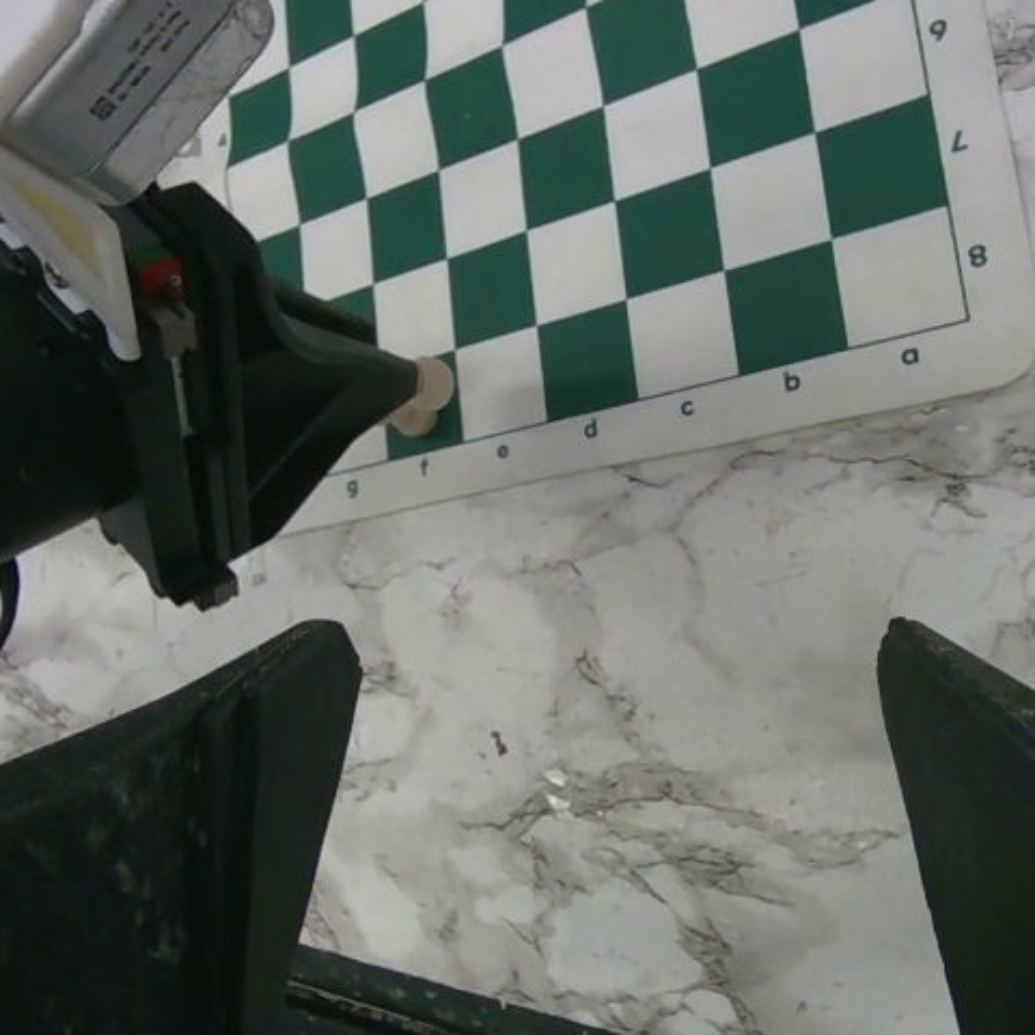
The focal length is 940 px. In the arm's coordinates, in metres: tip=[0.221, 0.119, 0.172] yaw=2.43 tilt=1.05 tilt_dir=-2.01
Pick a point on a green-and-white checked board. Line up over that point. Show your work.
Green-and-white checked board: pixel (650, 203)
Spot straight below the gripper: (851, 638)
Offset right in the image ≈ -0.064 m
Offset up in the image ≈ 0.152 m
Image right, in the arm's axes = (cos(yaw), sin(yaw)) = (cos(2.43), sin(2.43)) = (-0.757, 0.653)
Image up, in the arm's axes = (-sin(yaw), cos(yaw)) = (-0.653, -0.757)
Move = offset right * image right + offset up * image up = -0.064 * (-0.757, 0.653) + 0.152 * (-0.653, -0.757) = (-0.051, -0.157) m
Target = tip + move = (0.221, 0.119) + (-0.051, -0.157) = (0.170, -0.038) m
Length of the move = sqrt((-0.051)^2 + (-0.157)^2) = 0.165 m
Lined up before moving (within 0.02 m)? 0.165 >= 0.02, so no
